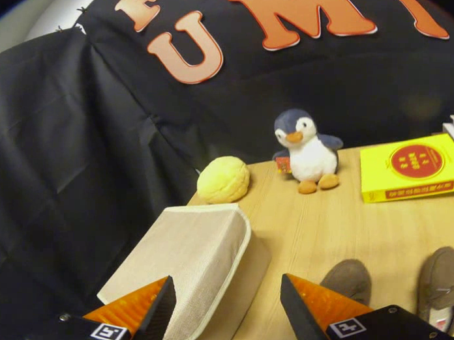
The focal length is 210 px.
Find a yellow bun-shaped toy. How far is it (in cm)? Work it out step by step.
Position in the image: (224, 179)
Endpoints: (197, 180), (250, 180)
Size in pixels = 250 - 197 = 53 px
Actual size ≈ 15.2 cm
Depth = focal length · actual size / size in pixels = 210 · 15.2 / 53 = 60.2 cm
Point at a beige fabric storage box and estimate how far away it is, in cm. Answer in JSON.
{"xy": [188, 268], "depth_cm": 27.5}
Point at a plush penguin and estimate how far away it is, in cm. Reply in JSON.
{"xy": [308, 151], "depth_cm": 47.8}
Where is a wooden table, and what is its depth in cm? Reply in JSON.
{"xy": [325, 223], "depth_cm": 42.6}
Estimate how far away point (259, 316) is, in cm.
32.1
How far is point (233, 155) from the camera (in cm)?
96.6
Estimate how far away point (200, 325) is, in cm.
22.4
